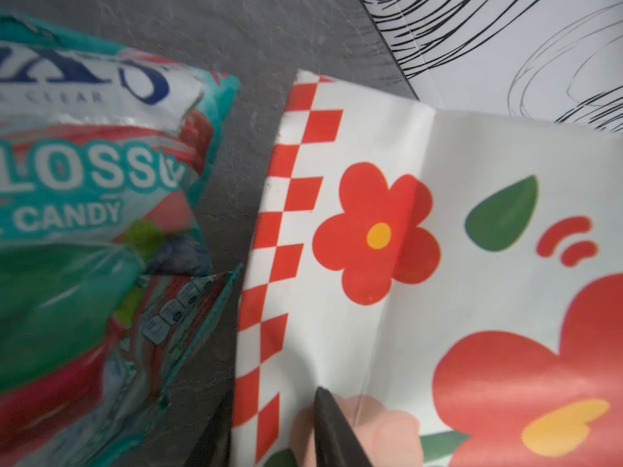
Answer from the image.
**Please find the distance between the bag at (457, 281) and the gripper's fingertips.
(a) 1.0 in
(b) 0.6 in
(c) 1.7 in
(d) 2.8 in**
(d) 2.8 in

